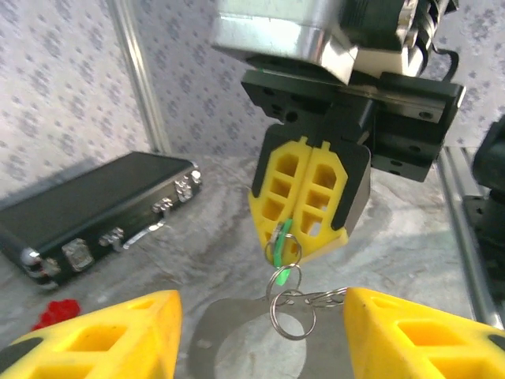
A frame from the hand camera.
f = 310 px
Aligning the claw with the metal plate at column 328, row 357 in the tool frame takes 65 mm right and 193 mm down.
To bring the tool in line with the black case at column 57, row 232, nudge it left.
Seen from the camera, the metal plate at column 328, row 357 lies at a depth of 287 mm.
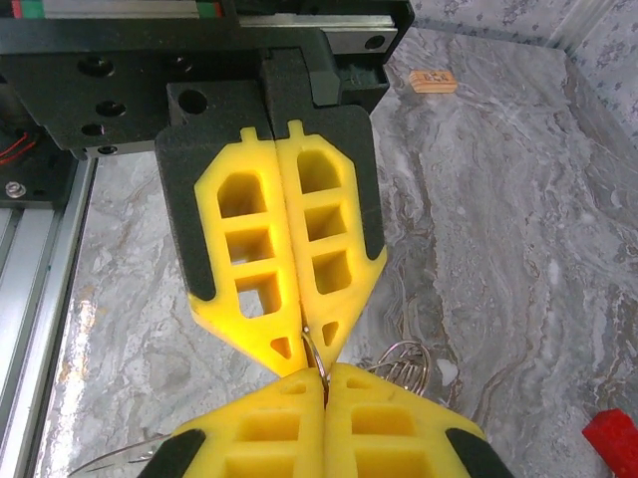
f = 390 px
Aligning the claw with the red block at column 612, row 433 in the tool frame takes 229 mm right and 195 mm down.
Seen from the camera, the red block at column 612, row 433 lies at a depth of 303 mm.
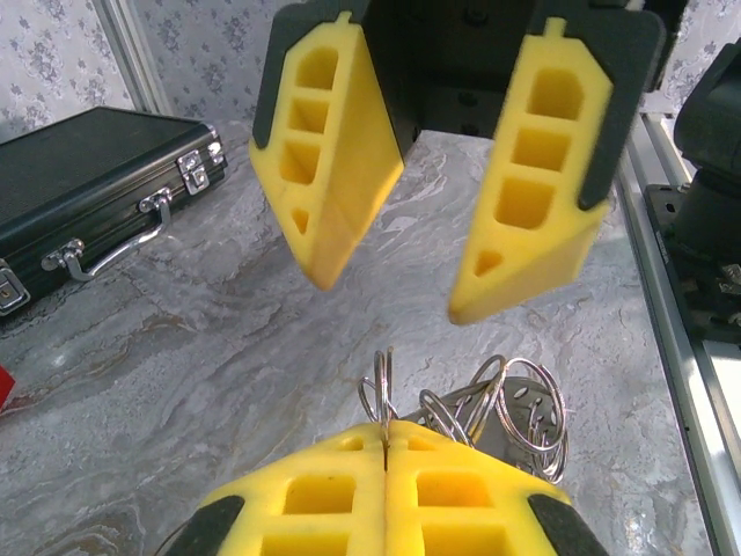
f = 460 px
Seen from the camera, the black case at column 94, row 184 lies at a depth of 387 mm.
